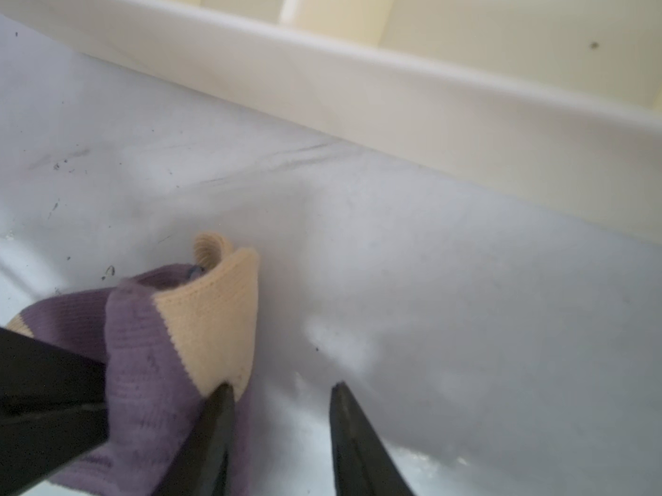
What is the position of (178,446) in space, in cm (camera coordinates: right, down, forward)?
(-4.1, 4.9, 8.2)

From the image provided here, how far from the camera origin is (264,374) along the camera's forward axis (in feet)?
0.401

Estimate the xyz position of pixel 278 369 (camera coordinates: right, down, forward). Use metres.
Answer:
(-0.021, 0.043, 0.121)

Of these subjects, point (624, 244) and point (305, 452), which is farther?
point (305, 452)

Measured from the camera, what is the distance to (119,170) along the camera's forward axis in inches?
5.00

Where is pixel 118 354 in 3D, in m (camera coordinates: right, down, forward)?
(-0.058, 0.027, 0.080)

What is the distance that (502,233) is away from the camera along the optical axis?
0.336 feet

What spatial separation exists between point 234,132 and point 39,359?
91 millimetres

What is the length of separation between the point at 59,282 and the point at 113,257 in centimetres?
3.9

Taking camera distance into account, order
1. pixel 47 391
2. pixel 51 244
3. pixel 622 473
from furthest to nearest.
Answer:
pixel 51 244 > pixel 622 473 > pixel 47 391

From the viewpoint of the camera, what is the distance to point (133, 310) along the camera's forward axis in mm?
76

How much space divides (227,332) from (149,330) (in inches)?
0.84

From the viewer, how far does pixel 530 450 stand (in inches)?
4.22

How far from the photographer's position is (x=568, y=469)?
0.106 m

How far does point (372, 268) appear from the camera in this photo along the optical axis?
110 mm

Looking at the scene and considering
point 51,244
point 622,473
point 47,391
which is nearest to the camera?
point 47,391

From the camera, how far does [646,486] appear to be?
103 millimetres

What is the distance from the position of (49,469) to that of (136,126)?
0.376 feet

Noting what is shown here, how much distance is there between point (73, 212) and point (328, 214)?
0.125 metres

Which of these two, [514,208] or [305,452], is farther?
[305,452]

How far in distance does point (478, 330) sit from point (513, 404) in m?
0.021

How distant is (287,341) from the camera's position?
119mm
